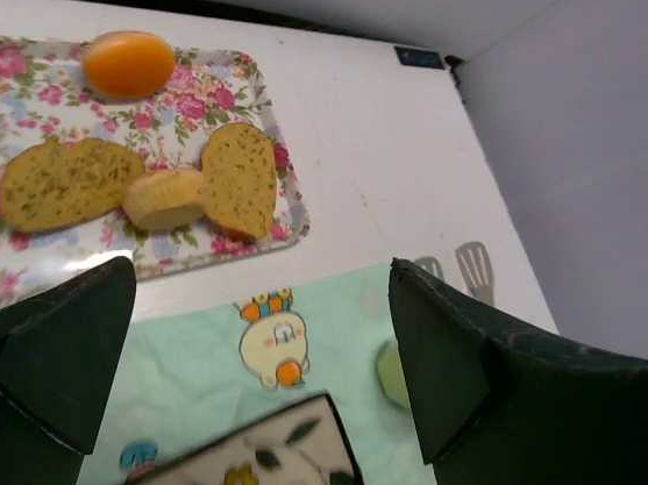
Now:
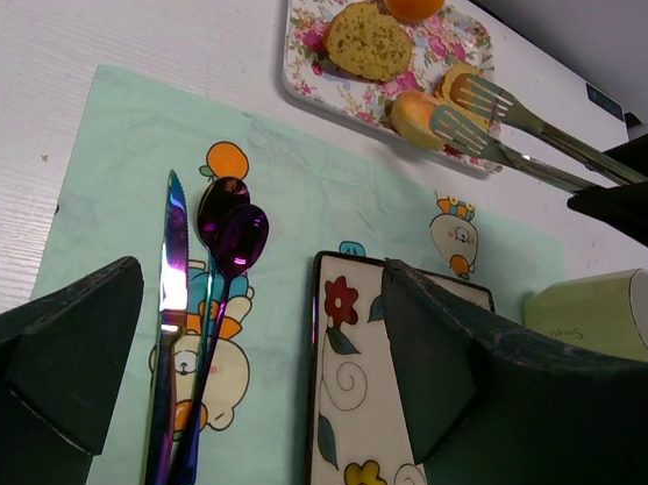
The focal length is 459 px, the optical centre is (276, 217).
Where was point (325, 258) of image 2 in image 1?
out of view
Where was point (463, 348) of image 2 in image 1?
on the gripper
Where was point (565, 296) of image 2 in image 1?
hidden
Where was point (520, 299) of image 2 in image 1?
[372, 360]
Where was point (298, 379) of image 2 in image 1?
out of view
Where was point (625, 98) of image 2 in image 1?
[439, 42]
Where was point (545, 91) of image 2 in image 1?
[347, 85]
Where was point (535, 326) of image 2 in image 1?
[392, 392]
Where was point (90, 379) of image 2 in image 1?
on the gripper
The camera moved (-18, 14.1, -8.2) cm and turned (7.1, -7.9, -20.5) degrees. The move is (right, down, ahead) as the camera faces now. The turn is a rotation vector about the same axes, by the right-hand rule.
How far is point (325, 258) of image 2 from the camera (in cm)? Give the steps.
In image 1: out of view, so can't triangulate
Estimated depth ≈ 36.0 cm
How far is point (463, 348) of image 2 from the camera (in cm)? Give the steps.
In image 1: it moves with the camera, so can't triangulate
Estimated depth ≈ 8.3 cm
